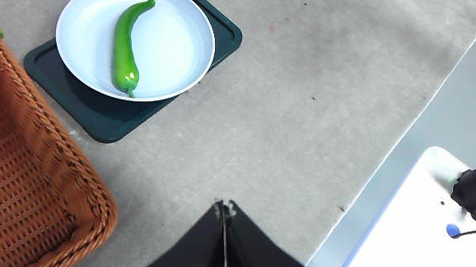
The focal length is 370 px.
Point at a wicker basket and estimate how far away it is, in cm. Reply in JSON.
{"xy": [39, 210], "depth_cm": 38.6}
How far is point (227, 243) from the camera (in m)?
0.110
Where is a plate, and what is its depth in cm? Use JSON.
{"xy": [172, 36], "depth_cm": 53.1}
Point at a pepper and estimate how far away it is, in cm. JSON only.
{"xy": [124, 66], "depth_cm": 46.0}
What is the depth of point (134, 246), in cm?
39.5
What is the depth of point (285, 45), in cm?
57.1
